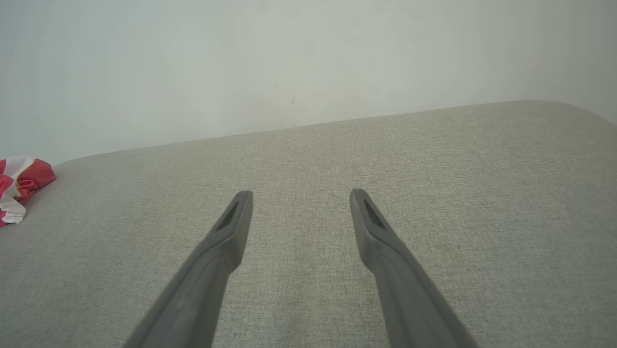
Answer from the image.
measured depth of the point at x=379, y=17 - 46 centimeters
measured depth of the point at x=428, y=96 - 52 centimeters
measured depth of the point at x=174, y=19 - 49 centimeters
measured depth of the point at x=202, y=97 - 58 centimeters
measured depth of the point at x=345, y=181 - 26 centimeters
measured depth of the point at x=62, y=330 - 18 centimeters
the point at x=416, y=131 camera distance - 33 centimeters
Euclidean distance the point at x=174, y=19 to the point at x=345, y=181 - 50 centimeters
